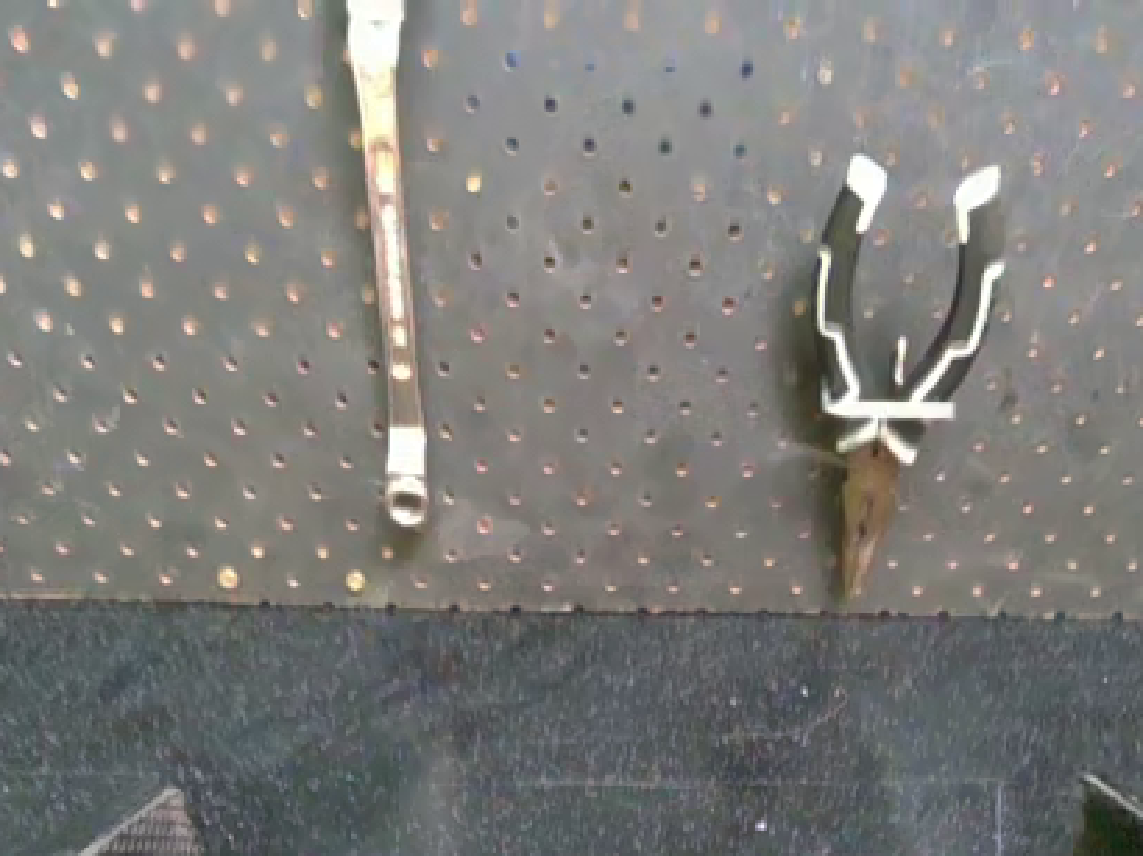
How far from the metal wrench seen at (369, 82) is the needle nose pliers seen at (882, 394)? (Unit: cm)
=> 20.9
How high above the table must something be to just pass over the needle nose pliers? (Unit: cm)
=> 17.6
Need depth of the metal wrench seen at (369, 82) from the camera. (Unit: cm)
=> 27.6
